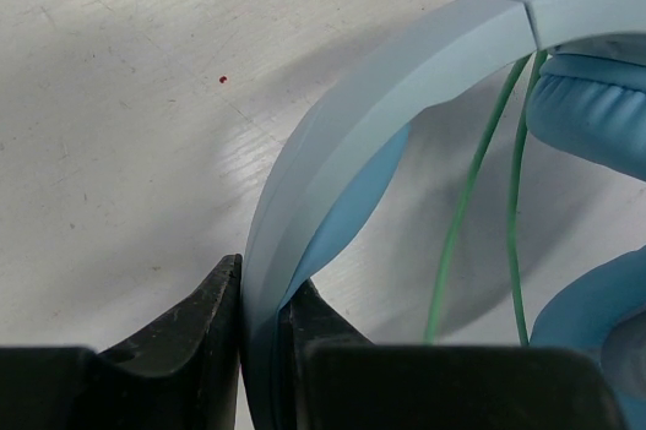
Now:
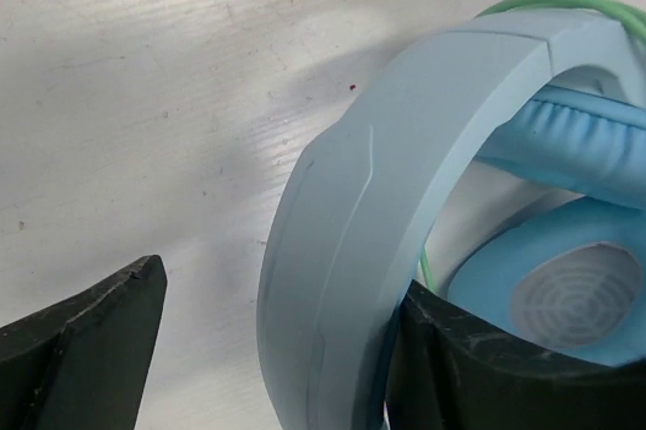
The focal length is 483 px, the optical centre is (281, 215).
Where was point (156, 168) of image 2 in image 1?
[8, 207]
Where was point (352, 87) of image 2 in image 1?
[223, 80]
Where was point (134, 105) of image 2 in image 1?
out of view
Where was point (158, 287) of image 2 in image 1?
on the gripper
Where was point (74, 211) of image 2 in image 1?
out of view
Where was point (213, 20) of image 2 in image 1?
[31, 29]
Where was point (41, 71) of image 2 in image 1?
out of view
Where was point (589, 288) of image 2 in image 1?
moved
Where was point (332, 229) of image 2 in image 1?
moved
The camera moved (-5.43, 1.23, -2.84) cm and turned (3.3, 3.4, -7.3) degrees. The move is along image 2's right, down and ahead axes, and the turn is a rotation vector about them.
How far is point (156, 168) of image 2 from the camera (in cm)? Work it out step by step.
Match in image 1: (8, 207)
Lens distortion: small
With the camera's turn undone = (8, 207) rotated by (-3.3, -3.4, 7.3) degrees = (-29, 197)
Shift in x = -29 − 156 = -185 px
Pixels from centre = -29 − 281 = -310 px
Depth = (focal length × move right − pixels from centre × move ahead) / shift = (483 × (-5.43) − (-310) × (-2.84)) / (-185) = (-2622.69 − 880.4) / (-185) = -3503.09 / (-185) = 18.9 cm
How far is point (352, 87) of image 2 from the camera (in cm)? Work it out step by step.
Match in image 1: (223, 80)
Lens distortion: small
With the camera's turn undone = (223, 80) rotated by (-3.3, -3.4, 7.3) degrees = (211, 101)
Shift in x = 211 − 352 = -141 px
Pixels from centre = 211 − 281 = -70 px
Depth = (focal length × move right − pixels from centre × move ahead) / shift = (483 × (-5.43) − (-70) × (-2.84)) / (-141) = (-2622.69 − 198.8) / (-141) = -2821.49 / (-141) = 20.0 cm
